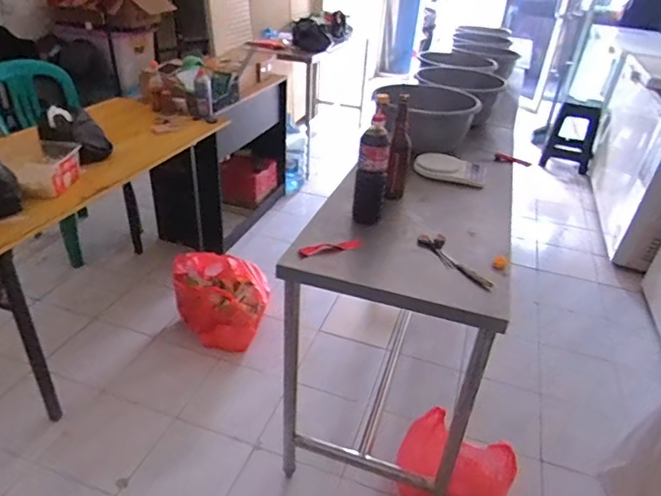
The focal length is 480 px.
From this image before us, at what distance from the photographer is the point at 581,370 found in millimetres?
1987

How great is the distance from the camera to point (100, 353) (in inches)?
77.54

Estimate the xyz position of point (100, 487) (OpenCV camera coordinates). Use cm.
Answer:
(-68.0, 70.7, 143.0)

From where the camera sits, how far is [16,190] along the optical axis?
4.503ft

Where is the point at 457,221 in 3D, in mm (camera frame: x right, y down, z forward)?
(334, -70, 1273)

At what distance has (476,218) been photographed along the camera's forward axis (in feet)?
4.219

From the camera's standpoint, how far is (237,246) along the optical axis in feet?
9.000

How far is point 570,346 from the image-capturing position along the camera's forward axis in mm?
2090

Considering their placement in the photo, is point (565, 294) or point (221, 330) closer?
point (221, 330)

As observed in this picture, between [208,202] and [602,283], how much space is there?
83.40 inches

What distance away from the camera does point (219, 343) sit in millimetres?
1974

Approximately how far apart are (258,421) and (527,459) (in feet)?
3.239

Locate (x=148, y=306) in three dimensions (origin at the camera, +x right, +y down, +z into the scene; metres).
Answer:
(-0.821, 0.262, 2.185)

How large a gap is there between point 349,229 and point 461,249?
278mm

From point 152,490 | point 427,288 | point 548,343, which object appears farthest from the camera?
point 548,343

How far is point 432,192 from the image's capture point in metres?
1.433

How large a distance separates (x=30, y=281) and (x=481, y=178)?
219.1cm

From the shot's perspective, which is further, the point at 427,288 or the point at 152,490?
the point at 152,490

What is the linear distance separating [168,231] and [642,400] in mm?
2322

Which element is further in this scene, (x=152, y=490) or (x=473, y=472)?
(x=152, y=490)

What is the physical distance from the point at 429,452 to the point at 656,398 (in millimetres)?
1186

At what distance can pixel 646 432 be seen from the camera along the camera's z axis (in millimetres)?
1828

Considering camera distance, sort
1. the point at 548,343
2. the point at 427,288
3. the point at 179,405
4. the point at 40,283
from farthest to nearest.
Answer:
the point at 40,283 > the point at 548,343 > the point at 179,405 > the point at 427,288
